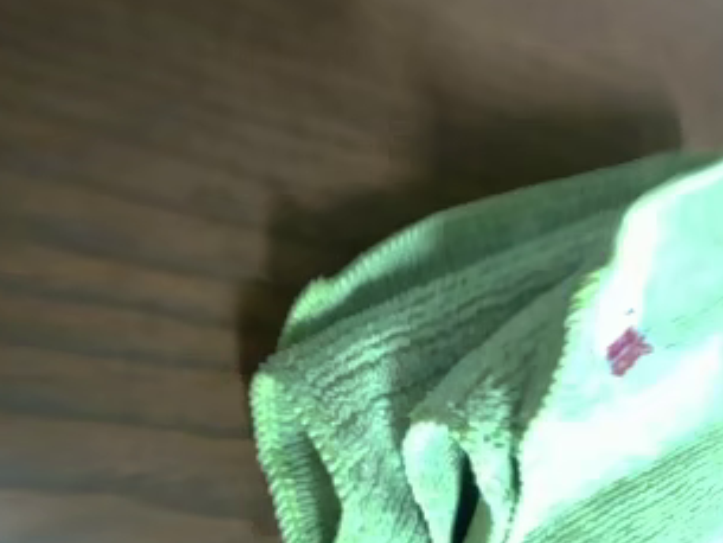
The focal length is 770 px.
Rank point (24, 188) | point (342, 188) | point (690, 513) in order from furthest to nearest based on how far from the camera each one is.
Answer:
1. point (690, 513)
2. point (342, 188)
3. point (24, 188)

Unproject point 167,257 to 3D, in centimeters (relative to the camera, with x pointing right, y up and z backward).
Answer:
(-4.1, 0.3, -16.3)

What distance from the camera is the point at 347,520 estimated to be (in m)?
0.158

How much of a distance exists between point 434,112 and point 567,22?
57mm

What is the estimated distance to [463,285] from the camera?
18.4 cm

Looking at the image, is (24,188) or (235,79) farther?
(235,79)

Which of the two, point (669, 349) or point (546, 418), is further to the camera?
point (669, 349)

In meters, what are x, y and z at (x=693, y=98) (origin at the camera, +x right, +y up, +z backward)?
(0.112, 0.058, -0.267)

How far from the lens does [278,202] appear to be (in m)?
0.177

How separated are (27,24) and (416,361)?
102mm

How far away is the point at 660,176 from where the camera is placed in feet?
0.696

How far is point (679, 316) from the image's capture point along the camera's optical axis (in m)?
0.199

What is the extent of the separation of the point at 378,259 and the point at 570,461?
2.49 inches

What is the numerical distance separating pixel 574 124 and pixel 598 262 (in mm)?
75

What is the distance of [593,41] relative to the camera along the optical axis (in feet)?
0.771

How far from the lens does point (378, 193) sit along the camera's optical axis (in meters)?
0.193

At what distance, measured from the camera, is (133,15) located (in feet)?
0.510

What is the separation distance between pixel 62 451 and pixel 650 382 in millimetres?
138

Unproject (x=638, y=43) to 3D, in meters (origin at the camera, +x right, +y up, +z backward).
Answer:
(0.087, 0.071, -0.248)

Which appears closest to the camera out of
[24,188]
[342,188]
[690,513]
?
[24,188]

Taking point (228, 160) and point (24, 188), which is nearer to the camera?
point (24, 188)

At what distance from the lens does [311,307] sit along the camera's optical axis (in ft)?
0.563
